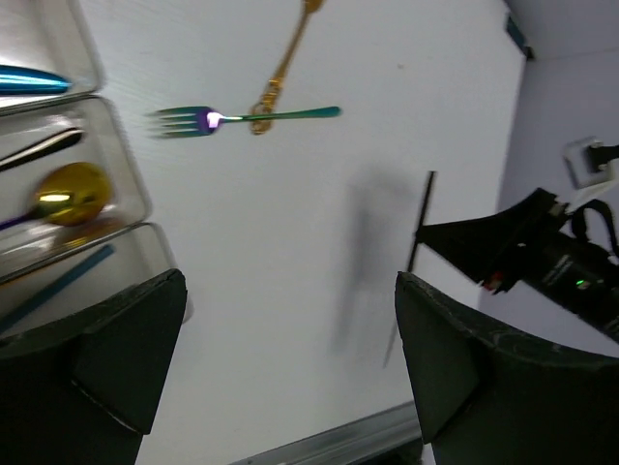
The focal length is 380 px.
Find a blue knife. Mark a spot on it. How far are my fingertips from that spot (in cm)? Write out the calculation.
Where the fingertips would meet: pixel (288, 279), depth ≈ 14.9 cm
Blue knife: pixel (17, 81), depth ≈ 23.2 cm
Forward = object depth − fingertip depth = 23.2 − 14.9 = 8.3 cm
Right of the fingertips ≈ -17.0 cm
Down from the fingertips ≈ -11.2 cm
Distance = √(forward² + right² + down²) = √(8.3² + (-17.0)² + (-11.2)²) = 22.0 cm
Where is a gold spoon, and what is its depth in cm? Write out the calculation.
Pixel: (72, 196)
Edges: (45, 177), (61, 225)
Span in the image = √((61 − 45)² + (225 − 177)²) = 51 px
Actual span ≈ 3.2 cm
Depth = focal length × actual span / span in the image = 380 × 3.2 / 51 = 23.8 cm
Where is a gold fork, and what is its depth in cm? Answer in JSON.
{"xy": [265, 107], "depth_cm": 35.6}
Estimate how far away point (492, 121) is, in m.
0.683
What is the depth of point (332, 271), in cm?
45.6
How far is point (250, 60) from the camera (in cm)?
33.9
